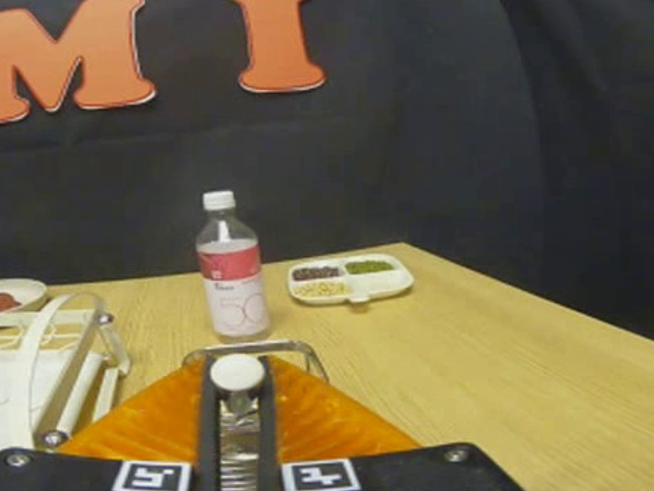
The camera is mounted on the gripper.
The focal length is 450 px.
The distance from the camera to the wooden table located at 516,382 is 33cm.
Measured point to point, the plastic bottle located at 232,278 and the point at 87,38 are 57cm apart.
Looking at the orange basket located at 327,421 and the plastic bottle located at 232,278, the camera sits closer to the orange basket.
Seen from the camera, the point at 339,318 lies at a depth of 48cm.
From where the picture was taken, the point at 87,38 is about 62cm away.
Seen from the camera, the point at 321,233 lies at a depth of 80cm.
